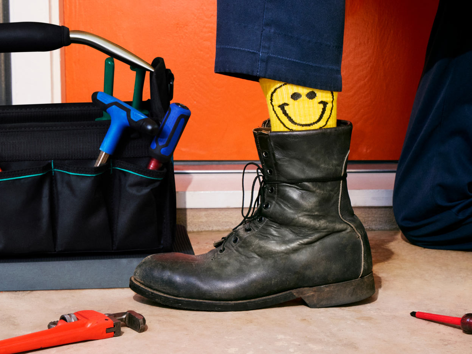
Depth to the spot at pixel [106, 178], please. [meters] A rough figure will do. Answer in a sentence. The z-distance from the camera to the spot at pixel [106, 178] is 0.91 m.
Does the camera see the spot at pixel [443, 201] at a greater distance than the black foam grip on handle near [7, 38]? yes
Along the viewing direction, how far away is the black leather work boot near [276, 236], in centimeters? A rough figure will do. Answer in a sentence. Seen from the camera, the black leather work boot near [276, 236] lies at a depth of 85 cm.
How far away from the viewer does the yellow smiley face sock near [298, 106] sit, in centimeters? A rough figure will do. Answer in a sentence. The yellow smiley face sock near [298, 106] has a depth from the camera of 82 cm.
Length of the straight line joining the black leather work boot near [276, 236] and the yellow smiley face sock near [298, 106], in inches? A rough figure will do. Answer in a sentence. The distance of the black leather work boot near [276, 236] from the yellow smiley face sock near [298, 106] is about 7 in.
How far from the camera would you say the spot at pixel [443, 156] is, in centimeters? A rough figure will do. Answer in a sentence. The spot at pixel [443, 156] is at a depth of 115 cm.
